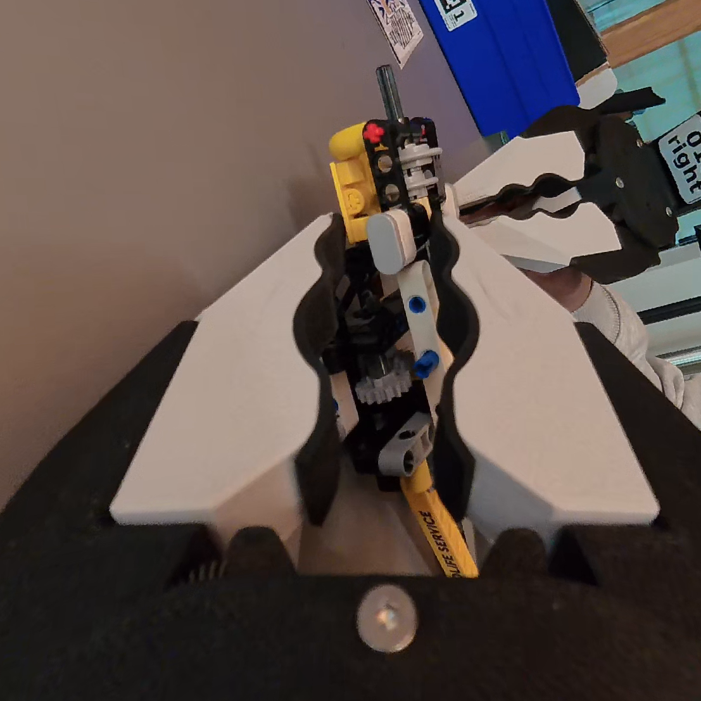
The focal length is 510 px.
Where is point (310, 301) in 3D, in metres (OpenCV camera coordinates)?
(-0.007, -0.011, 0.101)

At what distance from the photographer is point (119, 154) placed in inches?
5.08

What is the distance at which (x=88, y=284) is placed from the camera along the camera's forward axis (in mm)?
117

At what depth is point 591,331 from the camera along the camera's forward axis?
0.292ft

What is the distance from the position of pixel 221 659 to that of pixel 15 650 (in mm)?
22

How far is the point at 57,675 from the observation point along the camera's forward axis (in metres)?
0.055

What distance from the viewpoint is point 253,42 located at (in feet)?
0.620

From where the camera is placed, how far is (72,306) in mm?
113

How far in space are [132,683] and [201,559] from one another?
0.015 metres

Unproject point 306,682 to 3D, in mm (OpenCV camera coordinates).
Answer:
(-3, 29, 52)

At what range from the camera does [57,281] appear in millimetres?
111

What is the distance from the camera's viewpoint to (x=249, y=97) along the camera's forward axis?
0.588 ft

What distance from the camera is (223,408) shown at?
0.082 meters

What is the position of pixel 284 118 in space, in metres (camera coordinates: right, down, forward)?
(-0.026, -0.096, 0.196)
